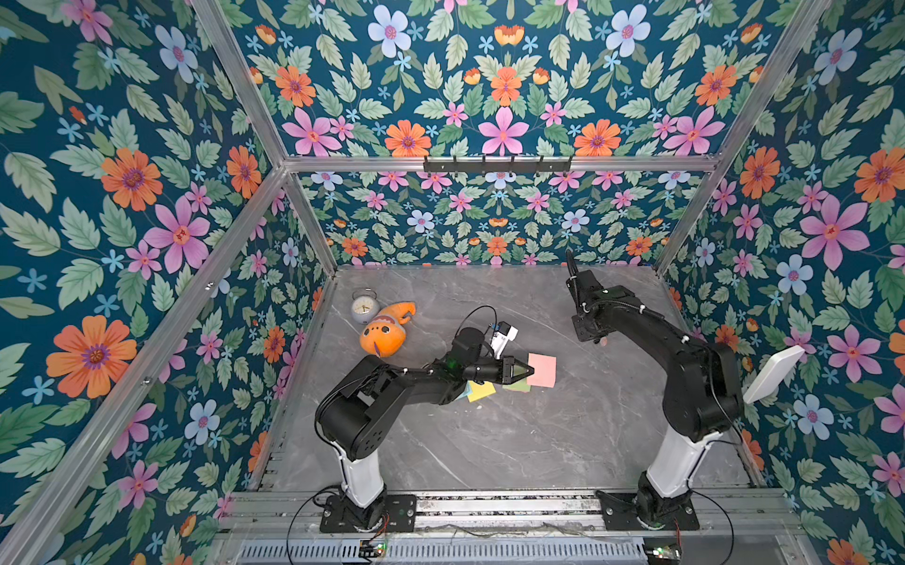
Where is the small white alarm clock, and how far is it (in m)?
(365, 304), 1.069 m
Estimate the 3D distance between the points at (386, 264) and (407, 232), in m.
0.172
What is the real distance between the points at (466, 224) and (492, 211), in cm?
9.9
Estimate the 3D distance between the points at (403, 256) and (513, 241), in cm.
39.3
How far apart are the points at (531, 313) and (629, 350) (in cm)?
30.7
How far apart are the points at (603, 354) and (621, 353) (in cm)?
5.1
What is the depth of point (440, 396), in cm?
67.2
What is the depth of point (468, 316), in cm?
72.8
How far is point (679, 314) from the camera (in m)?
1.164
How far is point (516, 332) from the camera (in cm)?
83.3
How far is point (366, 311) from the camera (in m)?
1.052
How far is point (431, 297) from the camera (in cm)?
114.9
